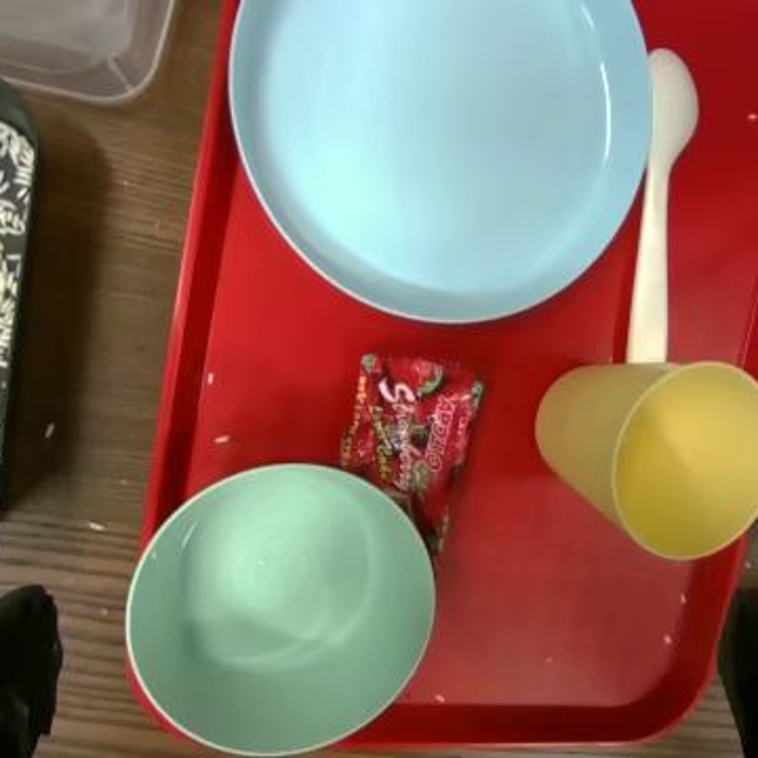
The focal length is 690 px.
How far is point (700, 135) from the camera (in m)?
0.336
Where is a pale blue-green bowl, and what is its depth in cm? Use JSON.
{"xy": [283, 588], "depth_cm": 30.8}
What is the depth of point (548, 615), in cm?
34.8
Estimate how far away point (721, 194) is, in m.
0.344
